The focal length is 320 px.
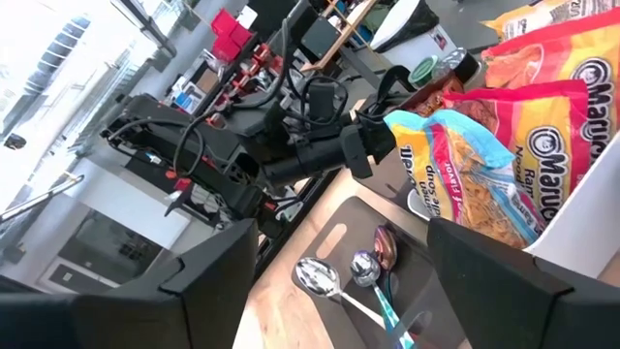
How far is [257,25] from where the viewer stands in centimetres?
437.3

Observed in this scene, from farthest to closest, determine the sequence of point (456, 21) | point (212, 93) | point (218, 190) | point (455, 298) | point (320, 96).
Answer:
point (456, 21) > point (212, 93) > point (218, 190) > point (320, 96) > point (455, 298)

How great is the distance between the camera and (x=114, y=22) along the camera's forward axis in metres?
3.626

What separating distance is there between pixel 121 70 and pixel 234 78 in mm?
3056

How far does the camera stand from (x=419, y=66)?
0.407 m

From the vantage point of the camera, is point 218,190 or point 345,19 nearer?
point 218,190

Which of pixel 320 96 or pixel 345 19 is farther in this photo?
pixel 345 19

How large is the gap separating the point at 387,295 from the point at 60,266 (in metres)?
5.974

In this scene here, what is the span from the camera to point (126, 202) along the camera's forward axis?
498.4 centimetres

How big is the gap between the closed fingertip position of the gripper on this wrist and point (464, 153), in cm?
12.9

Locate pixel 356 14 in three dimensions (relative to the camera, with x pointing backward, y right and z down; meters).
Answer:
(-2.176, 0.310, -1.135)

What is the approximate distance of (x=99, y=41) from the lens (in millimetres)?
3647

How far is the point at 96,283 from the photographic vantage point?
4883 millimetres

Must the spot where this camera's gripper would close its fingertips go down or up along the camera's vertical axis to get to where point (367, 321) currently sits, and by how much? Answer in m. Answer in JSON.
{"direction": "down", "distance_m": 0.152}

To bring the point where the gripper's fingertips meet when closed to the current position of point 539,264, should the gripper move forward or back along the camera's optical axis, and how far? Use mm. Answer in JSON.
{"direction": "back", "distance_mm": 39}

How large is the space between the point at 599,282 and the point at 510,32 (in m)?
0.292

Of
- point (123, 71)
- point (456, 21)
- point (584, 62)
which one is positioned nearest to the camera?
point (584, 62)

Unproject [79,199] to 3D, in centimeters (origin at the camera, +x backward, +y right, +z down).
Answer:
(-477.3, -355.8, 34.1)

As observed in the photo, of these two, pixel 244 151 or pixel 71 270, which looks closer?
pixel 244 151

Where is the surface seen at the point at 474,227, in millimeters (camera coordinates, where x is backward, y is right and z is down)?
(-219, 114, 35)

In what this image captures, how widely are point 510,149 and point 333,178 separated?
0.462 m

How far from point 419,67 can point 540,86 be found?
21.3cm

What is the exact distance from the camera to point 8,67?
303.5 centimetres

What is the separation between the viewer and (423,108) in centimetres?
34.6

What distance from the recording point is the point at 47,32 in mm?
3082

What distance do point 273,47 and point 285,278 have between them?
1.961m

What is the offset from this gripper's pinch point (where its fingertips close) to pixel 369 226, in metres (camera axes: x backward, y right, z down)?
(-0.317, 0.068, 0.048)
